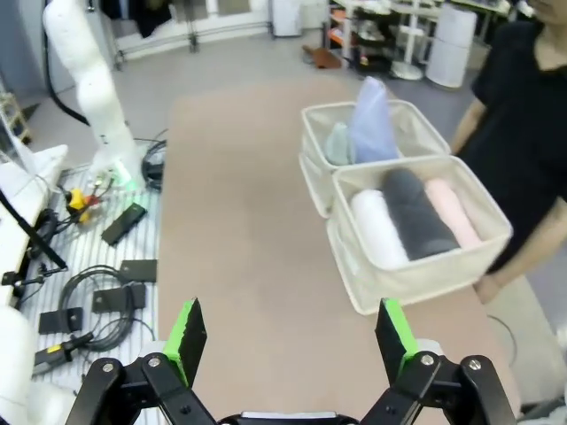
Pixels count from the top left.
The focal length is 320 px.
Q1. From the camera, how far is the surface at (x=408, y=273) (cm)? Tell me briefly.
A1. Around 44.1 cm.

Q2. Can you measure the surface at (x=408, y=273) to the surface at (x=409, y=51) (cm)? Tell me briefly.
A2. Around 310.8 cm, point to point.

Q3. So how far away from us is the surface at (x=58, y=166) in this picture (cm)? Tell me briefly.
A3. Close to 100.0 cm.

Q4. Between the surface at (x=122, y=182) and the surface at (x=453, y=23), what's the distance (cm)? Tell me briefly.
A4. About 303.6 cm apart.

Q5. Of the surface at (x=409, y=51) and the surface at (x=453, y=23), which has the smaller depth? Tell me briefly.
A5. It looks like the surface at (x=453, y=23) is nearer.

